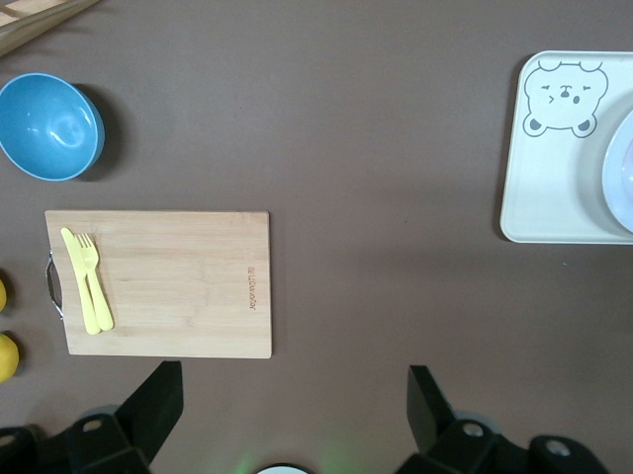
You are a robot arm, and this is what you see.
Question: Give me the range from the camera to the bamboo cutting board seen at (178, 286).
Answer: Around 58.8 cm.

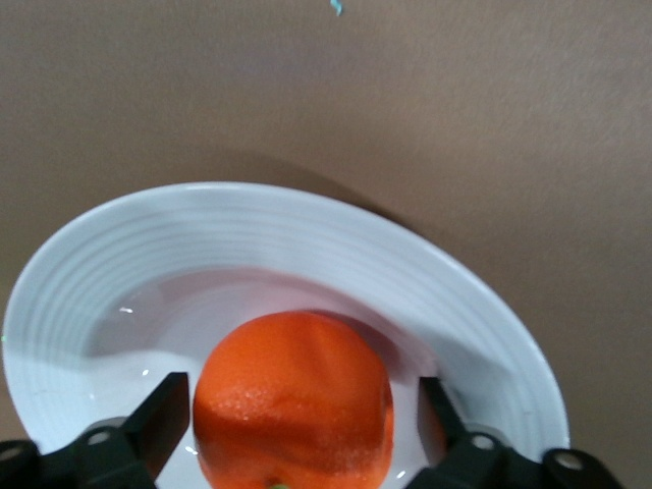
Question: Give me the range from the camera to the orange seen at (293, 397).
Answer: Around 11.7 cm.

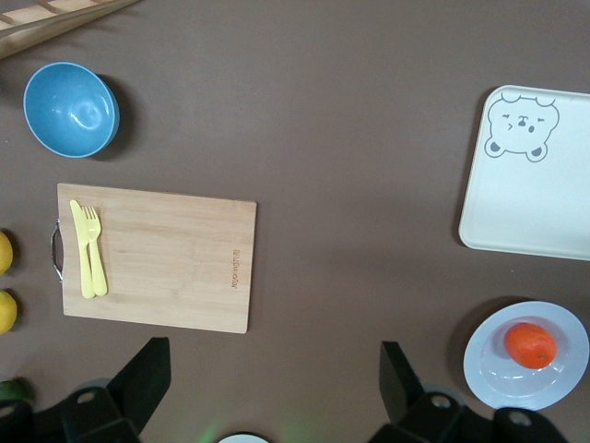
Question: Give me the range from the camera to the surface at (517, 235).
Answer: Around 61.1 cm.

